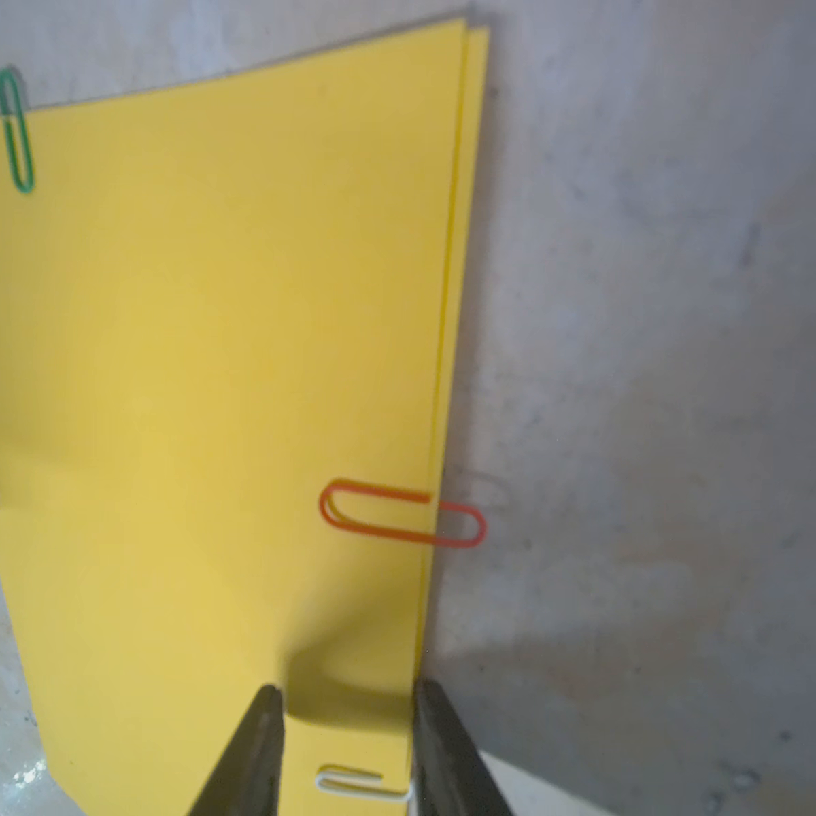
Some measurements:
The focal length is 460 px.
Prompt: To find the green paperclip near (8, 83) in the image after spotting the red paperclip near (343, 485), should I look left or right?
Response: left

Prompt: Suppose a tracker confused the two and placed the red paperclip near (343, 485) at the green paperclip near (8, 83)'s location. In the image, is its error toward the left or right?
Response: left

